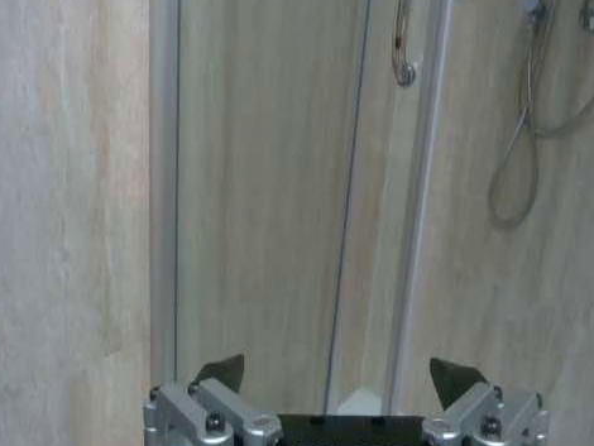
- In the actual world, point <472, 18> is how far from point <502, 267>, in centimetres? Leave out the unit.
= 52.6
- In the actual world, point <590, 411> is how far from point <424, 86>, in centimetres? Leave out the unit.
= 80.5
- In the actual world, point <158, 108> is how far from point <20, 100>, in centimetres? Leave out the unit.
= 18.6
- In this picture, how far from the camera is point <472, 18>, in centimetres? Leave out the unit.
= 112.0
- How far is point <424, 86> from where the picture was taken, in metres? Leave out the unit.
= 1.221
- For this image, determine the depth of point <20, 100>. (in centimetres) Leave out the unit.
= 56.2
